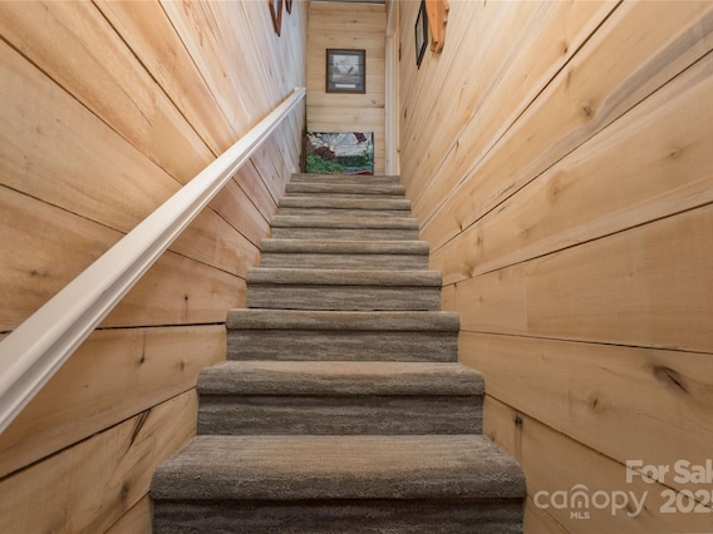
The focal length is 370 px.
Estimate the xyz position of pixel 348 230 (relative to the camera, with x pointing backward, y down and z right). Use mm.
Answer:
(-2357, -237, -53)

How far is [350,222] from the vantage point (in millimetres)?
2359

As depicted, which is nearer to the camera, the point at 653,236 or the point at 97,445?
the point at 653,236

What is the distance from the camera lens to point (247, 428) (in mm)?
1121

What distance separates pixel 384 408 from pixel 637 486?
68 cm

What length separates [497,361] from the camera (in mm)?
1119

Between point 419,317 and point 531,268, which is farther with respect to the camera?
point 419,317

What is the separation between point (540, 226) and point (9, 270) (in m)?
1.02

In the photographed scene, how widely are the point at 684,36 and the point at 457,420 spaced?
1.05 meters

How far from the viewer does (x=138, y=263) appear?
640mm

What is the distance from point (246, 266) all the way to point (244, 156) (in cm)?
60

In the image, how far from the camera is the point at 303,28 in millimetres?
4190

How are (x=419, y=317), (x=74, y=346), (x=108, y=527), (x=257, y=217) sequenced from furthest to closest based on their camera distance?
(x=257, y=217) → (x=419, y=317) → (x=108, y=527) → (x=74, y=346)

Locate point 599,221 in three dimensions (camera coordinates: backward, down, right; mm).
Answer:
(-700, -87, 459)

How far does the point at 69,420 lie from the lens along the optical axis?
0.61 m

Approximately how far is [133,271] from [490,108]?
1.18 metres

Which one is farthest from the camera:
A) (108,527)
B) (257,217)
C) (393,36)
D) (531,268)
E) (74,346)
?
(393,36)

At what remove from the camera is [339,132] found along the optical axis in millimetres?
4834

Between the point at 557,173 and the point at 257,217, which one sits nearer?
the point at 557,173

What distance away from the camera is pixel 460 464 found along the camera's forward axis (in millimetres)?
949

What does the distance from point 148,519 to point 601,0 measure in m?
1.48

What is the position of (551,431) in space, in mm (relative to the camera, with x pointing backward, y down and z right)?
(-826, 368, 435)

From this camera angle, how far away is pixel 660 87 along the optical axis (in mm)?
567
